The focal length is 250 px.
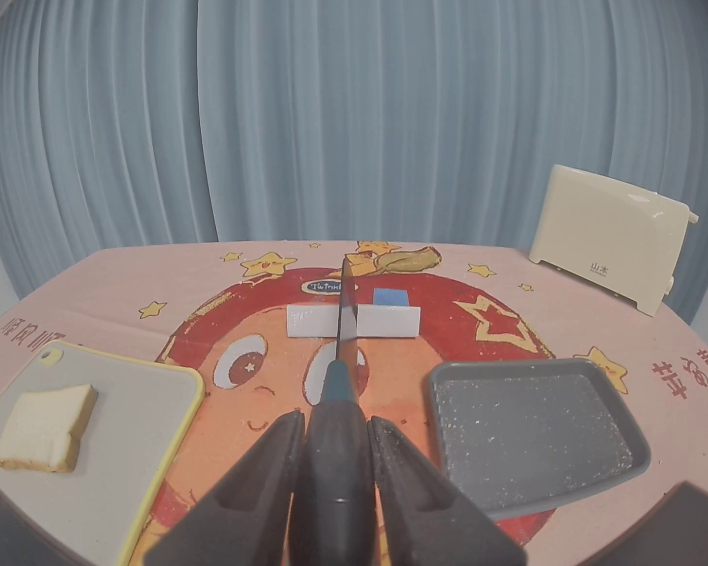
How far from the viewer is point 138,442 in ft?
0.37

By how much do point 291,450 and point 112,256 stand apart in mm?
629

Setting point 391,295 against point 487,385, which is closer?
point 487,385

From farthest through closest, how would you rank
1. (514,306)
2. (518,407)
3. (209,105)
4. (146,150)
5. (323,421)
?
(146,150) > (209,105) > (514,306) > (518,407) > (323,421)

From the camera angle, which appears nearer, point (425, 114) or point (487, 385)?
point (487, 385)

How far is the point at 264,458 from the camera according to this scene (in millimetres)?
59

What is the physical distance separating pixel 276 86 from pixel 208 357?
3.042 feet

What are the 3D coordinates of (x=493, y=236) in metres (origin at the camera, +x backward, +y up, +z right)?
(-0.953, 0.189, 0.570)

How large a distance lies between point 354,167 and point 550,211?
2.216 ft

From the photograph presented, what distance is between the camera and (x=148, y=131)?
2.408ft

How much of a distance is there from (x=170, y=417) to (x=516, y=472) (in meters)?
0.22

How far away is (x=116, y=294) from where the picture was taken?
0.28 meters

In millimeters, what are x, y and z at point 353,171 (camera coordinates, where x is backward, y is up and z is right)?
(-861, 400, 1)

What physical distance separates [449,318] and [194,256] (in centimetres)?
40.9

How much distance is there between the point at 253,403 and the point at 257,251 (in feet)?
0.97

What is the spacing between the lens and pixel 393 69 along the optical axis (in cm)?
67.0

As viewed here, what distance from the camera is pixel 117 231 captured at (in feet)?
3.29

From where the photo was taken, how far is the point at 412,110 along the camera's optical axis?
0.74 m

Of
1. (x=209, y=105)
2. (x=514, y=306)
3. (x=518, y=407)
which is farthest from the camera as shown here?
(x=209, y=105)

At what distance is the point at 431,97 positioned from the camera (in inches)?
27.67

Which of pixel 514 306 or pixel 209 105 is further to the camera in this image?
pixel 209 105

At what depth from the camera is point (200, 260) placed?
0.37 metres

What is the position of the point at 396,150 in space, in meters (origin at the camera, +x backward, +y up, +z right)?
(-0.807, 0.455, 0.150)
